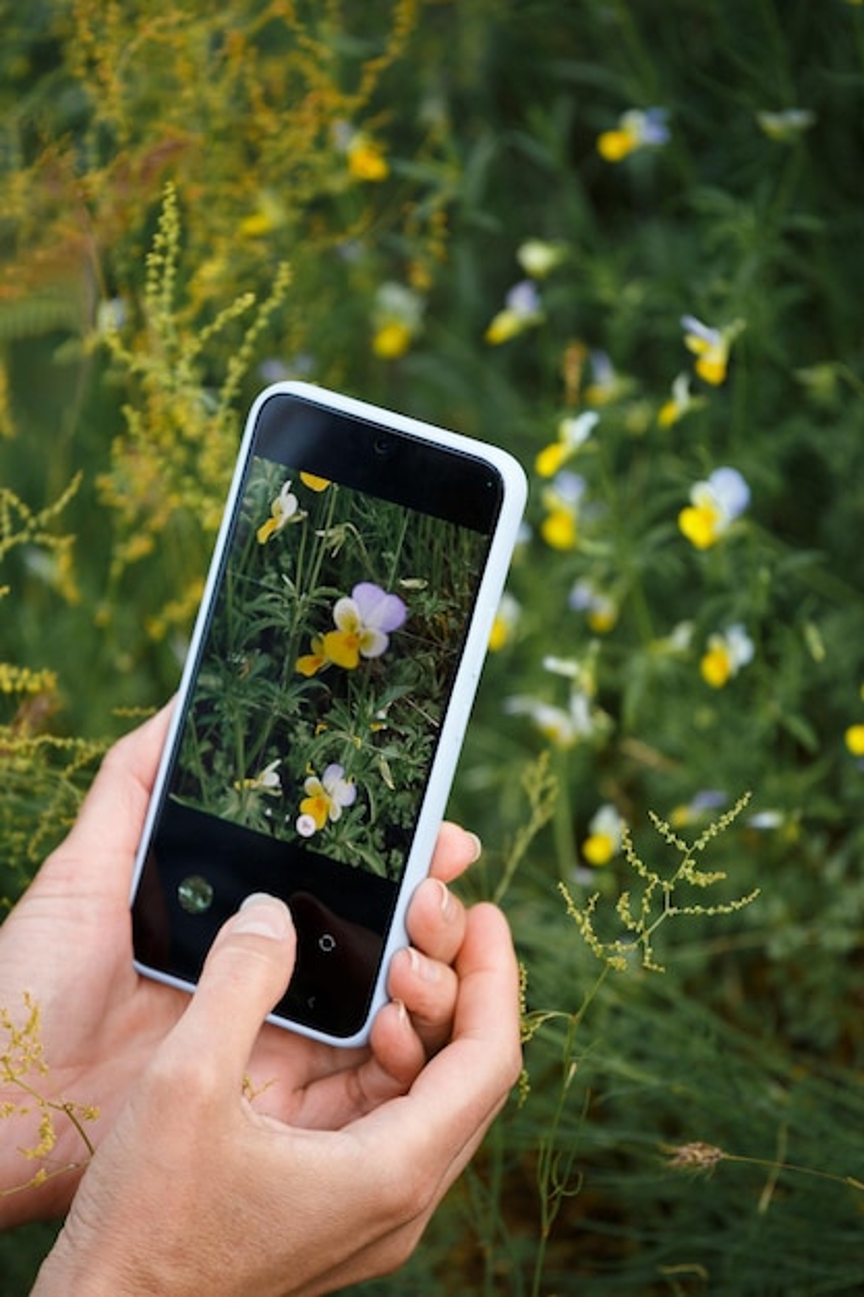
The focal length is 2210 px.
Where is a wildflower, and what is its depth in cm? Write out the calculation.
Location: (572, 713)
Opposite edges: (543, 736), (593, 655)
Apparent span = √((593 - 543)² + (736 - 655)²) = 95 px
Actual span ≈ 2.8 cm
Depth = focal length × actual span / apparent span = 2210 × 2.8 / 95 = 65.1 cm
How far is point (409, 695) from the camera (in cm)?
51.0
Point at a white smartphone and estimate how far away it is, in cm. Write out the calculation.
Location: (326, 695)
Opposite edges: (276, 1018), (394, 415)
Apparent span = √((394 - 276)² + (1018 - 415)²) = 614 px
Actual span ≈ 14.4 cm
Depth = focal length × actual span / apparent span = 2210 × 14.4 / 614 = 51.8 cm
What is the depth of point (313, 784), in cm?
51.9
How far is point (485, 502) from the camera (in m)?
0.499
